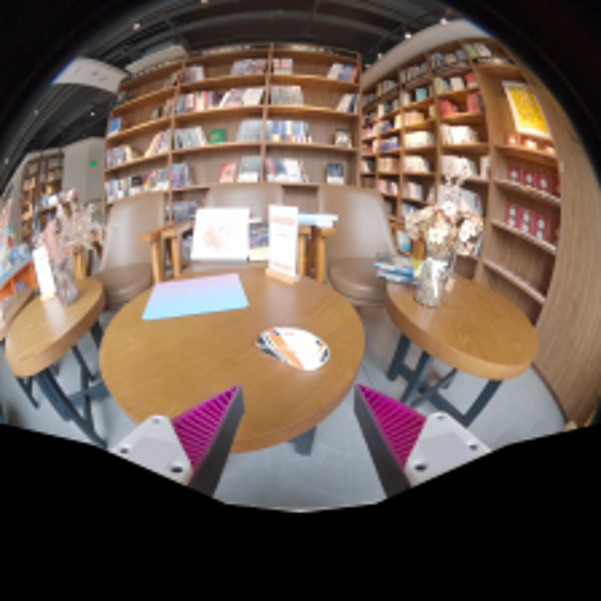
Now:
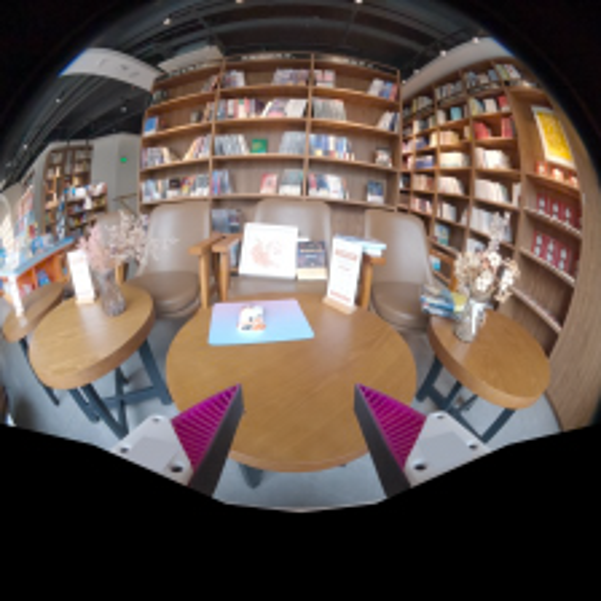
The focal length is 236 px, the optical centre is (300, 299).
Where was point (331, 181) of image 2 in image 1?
[289, 165]
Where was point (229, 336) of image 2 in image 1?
[162, 311]
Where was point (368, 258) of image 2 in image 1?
[319, 231]
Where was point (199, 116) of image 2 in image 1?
[160, 113]
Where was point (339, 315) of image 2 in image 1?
[282, 286]
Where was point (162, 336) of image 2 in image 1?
hidden
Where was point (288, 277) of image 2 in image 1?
[240, 259]
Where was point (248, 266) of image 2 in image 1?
[200, 251]
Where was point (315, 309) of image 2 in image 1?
[256, 282]
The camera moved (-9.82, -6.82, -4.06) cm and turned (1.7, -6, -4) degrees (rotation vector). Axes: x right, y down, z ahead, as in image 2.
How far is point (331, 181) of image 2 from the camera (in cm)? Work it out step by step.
Same point in image 1: (289, 165)
Lens distortion: too large to triangulate
Depth ≈ 187.5 cm
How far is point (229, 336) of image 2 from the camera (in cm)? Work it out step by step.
Same point in image 1: (162, 311)
Lens distortion: too large to triangulate
Depth ≈ 55.3 cm
